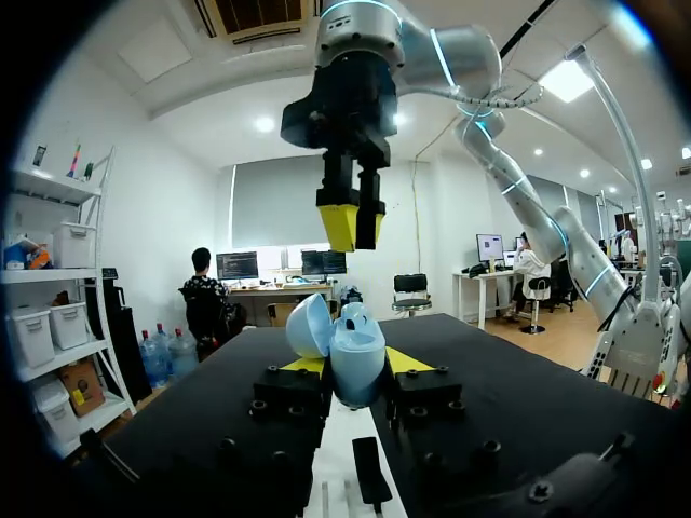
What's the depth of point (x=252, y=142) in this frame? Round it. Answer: 89 in
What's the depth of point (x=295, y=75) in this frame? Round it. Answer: 51 in
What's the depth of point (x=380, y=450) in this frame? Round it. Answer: 7 in
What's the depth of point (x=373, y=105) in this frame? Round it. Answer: 6 in
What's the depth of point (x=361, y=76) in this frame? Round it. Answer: 6 in
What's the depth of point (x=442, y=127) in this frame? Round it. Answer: 86 in
